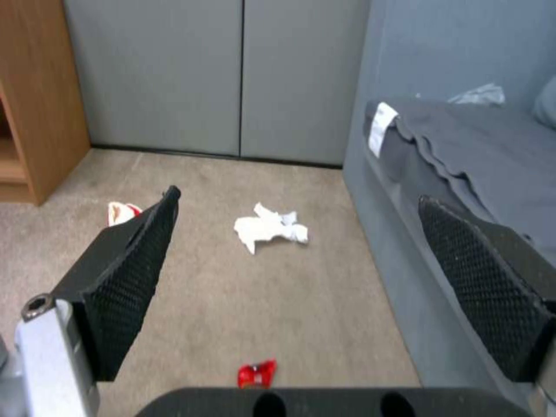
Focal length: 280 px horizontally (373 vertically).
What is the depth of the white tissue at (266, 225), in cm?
84.5
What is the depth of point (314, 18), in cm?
91.6
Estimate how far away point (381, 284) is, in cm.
70.8
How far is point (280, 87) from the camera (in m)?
1.002
